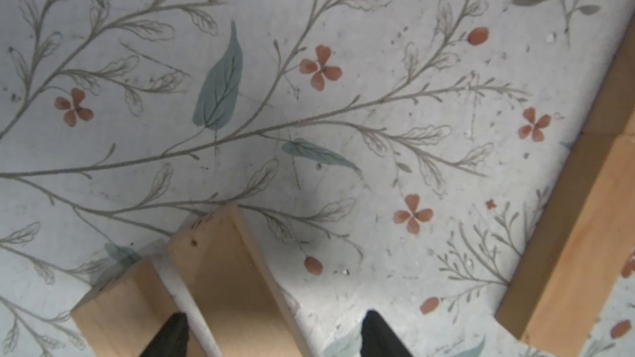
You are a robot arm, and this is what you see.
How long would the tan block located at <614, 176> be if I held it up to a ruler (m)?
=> about 0.074 meters
